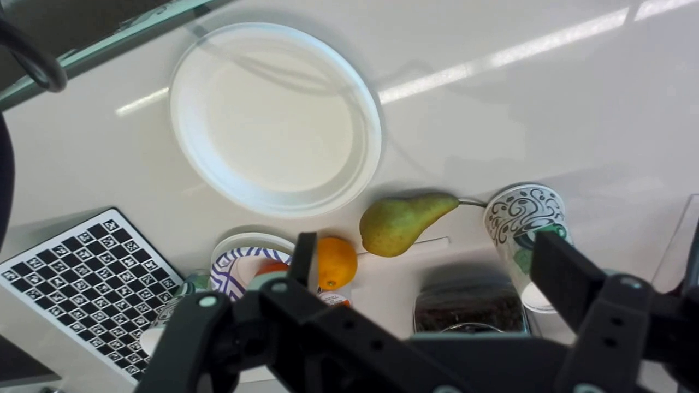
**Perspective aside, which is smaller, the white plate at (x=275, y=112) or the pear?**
The pear

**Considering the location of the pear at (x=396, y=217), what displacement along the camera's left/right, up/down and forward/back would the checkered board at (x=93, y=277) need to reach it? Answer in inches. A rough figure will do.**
Right 16 in / up 4 in / back 5 in

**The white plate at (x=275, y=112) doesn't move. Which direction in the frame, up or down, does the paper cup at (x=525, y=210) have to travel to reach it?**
Up

